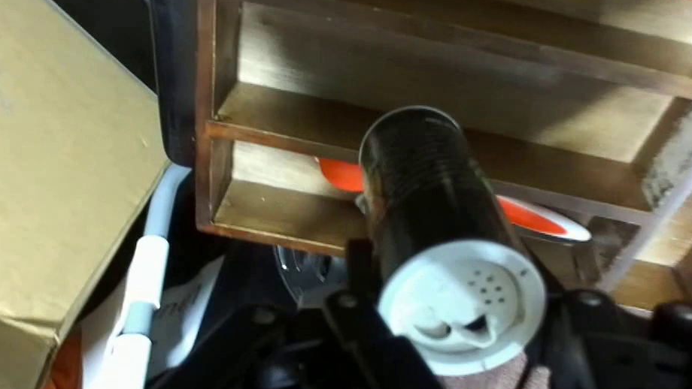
- Identify whichever of the divided wooden tray at <478, 39> and the point at <659, 318> lies farther from the camera.
- The divided wooden tray at <478, 39>.
- Of the black container at <432, 194> and the point at <110, 205>, is the latter farther from the camera?
- Yes.
- What's the camera's distance to the point at <37, 318> (millimetres)?
- 405 mm.
- distance from camera to the point at <635, 190> (millimetres)?
- 306 mm.
- what's the real distance the black container at <432, 194> to the divided wooden tray at <478, 39>
Report lengths in millimetres.
- 120 mm.
- Determine whether the point at <389, 351> or the point at <501, 320> is closer to the camera.
- The point at <389, 351>.
